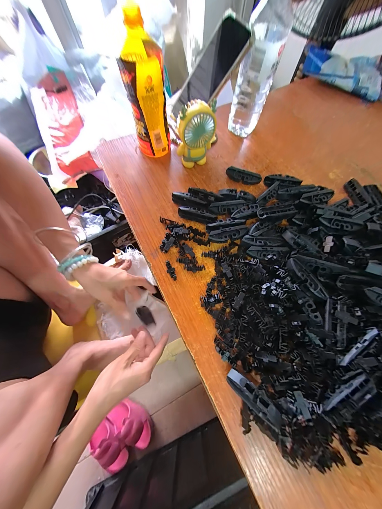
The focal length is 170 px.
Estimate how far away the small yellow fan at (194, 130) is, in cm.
32.5
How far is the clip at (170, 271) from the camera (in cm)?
28.0
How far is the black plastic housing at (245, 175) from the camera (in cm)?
34.6
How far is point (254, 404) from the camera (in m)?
0.20
